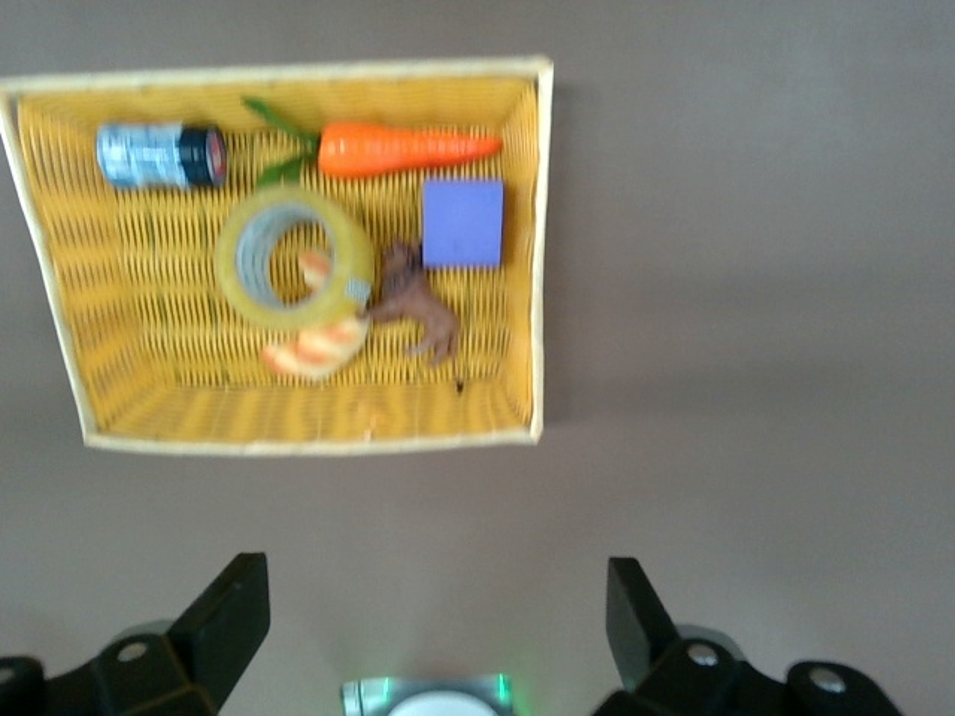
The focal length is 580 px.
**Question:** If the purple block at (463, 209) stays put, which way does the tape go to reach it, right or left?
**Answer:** right

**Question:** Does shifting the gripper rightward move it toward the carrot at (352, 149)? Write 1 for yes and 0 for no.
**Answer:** 0

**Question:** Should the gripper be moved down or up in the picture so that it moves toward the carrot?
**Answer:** up

